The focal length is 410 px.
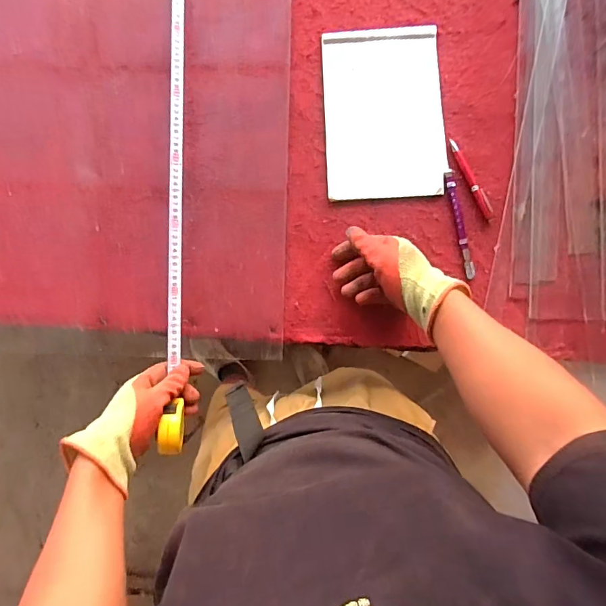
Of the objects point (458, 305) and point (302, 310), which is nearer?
point (458, 305)

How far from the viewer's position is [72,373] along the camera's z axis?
1.528 m

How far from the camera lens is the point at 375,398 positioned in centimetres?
65.0

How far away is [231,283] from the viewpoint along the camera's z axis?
64.7cm

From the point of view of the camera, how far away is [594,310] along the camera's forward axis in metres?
0.646

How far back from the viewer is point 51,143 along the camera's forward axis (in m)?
0.648

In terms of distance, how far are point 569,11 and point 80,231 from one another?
831mm

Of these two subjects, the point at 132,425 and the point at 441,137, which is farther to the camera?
the point at 441,137

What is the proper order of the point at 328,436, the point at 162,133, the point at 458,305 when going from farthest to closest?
1. the point at 162,133
2. the point at 458,305
3. the point at 328,436

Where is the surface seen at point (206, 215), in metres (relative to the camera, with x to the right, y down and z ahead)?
(-0.151, -0.136, 0.643)

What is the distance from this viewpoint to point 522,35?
66.2cm

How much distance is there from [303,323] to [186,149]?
0.326 m

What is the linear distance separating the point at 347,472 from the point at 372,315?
1.029 feet

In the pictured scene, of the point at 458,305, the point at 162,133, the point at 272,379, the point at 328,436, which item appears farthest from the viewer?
the point at 272,379

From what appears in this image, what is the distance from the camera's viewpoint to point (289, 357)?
141.1 centimetres

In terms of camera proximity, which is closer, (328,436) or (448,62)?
(328,436)

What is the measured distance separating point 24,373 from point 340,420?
4.969ft

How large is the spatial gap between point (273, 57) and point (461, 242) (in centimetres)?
41.6

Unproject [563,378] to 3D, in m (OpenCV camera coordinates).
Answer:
(0.240, 0.070, 0.392)

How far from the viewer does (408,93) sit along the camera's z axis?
0.668 meters

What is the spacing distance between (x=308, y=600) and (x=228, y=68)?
2.305ft

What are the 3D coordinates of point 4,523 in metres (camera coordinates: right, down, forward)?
(-1.091, 0.806, 1.464)

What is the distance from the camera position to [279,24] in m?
0.667
